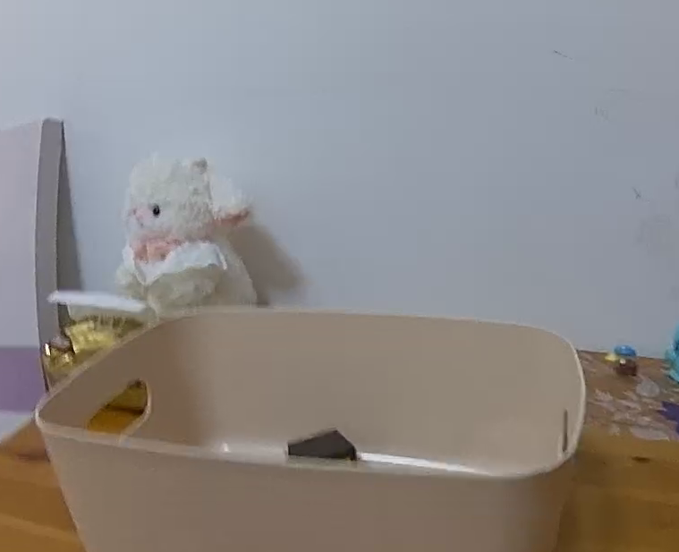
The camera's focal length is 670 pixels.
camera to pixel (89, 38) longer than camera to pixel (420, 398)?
Yes.
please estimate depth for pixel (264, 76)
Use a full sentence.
Looking through the camera, pixel (264, 76) is about 74.6 cm away.
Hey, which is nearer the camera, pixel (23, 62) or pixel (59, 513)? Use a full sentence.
For pixel (23, 62) versus pixel (59, 513), closer to the camera is pixel (59, 513).
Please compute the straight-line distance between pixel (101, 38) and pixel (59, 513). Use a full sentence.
A string stretched from pixel (101, 38) to pixel (59, 513) would measure 59.6 cm.
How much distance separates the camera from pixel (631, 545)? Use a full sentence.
The depth of pixel (631, 545) is 38.0 cm.
